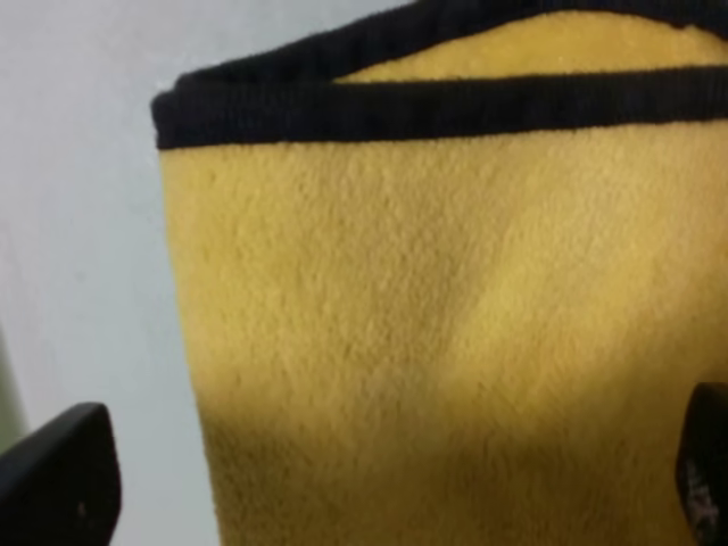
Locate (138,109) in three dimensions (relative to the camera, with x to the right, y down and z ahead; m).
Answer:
(-0.057, -0.041, 0.178)

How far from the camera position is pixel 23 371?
19.9 cm

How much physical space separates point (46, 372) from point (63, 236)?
0.133ft

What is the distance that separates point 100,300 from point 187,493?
0.196 ft

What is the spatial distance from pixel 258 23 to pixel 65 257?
3.23 inches

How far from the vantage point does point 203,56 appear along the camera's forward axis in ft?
0.564

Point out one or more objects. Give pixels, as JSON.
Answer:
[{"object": "towel", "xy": [444, 105]}]

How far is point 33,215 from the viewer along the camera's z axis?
189 mm

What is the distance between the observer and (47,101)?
182mm

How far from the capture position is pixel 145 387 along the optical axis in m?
0.194

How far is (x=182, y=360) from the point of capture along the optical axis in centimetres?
19.1

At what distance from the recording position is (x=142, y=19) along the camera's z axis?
17.3 cm

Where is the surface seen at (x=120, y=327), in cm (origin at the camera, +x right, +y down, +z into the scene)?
(-6.7, 1.6, 19.2)

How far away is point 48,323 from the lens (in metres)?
0.195

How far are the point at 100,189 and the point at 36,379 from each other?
59mm
